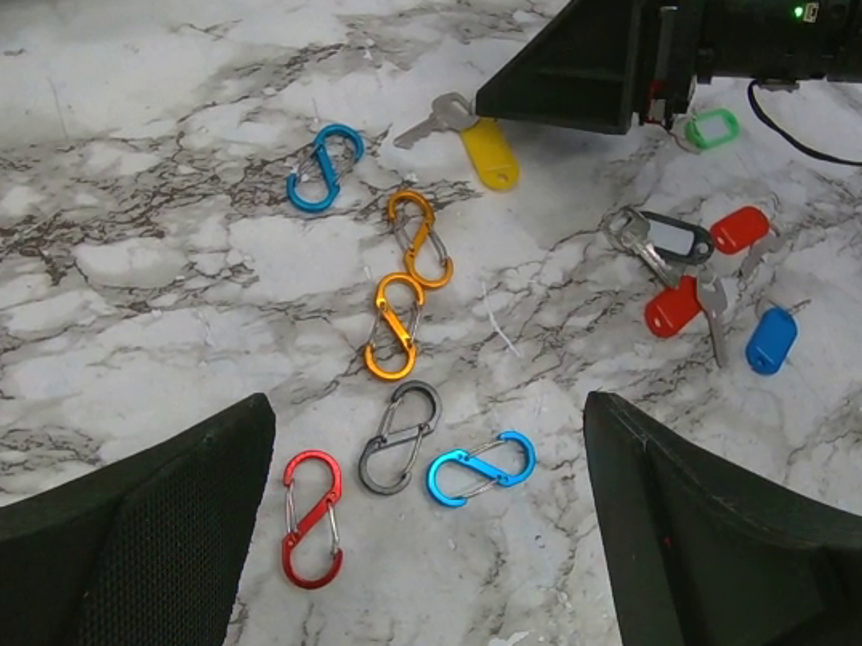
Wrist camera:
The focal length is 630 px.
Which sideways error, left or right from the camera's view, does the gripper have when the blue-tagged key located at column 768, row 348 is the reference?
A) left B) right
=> A
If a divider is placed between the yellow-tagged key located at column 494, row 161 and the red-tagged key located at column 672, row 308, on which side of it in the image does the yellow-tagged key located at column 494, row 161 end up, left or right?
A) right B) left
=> B
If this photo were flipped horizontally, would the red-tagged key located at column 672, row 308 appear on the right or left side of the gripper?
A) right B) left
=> B
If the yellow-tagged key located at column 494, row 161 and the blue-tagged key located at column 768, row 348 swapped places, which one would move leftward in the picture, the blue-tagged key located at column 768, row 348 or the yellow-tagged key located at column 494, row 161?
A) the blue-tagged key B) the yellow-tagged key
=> A
